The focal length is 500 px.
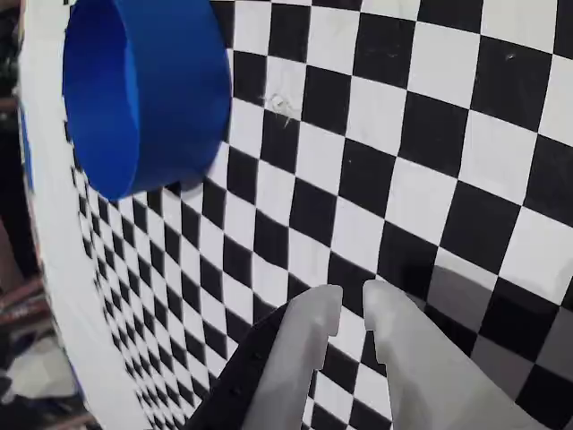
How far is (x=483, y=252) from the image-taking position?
129mm

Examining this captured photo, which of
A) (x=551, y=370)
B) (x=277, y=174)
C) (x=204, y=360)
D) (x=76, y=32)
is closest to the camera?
(x=551, y=370)

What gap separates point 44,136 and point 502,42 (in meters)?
0.457

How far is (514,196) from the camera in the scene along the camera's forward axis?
0.119 m

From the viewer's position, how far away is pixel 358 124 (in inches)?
5.83

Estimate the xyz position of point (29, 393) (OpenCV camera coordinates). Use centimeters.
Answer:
(-86.7, 53.9, 109.9)

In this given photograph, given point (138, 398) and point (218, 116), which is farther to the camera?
point (138, 398)

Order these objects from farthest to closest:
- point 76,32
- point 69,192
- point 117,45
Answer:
1. point 69,192
2. point 117,45
3. point 76,32

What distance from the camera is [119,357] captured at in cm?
41.0

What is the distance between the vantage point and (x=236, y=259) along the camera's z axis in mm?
212

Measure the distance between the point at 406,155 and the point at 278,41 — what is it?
2.46 inches

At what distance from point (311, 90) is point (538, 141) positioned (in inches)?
3.06

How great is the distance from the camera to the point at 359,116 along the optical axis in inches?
5.80

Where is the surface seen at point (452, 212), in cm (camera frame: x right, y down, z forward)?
(3.6, 0.0, 13.4)

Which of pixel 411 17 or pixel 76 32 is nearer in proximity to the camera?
pixel 411 17

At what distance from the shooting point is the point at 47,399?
3.724 feet

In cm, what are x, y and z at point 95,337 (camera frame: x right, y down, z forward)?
(-24.4, 13.5, 46.0)

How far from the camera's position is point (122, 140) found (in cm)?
24.2

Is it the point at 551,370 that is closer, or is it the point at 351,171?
the point at 551,370

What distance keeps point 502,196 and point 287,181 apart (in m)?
0.082

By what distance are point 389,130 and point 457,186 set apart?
0.026m

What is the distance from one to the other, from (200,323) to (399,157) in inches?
6.47

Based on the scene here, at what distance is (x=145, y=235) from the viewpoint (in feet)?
0.924
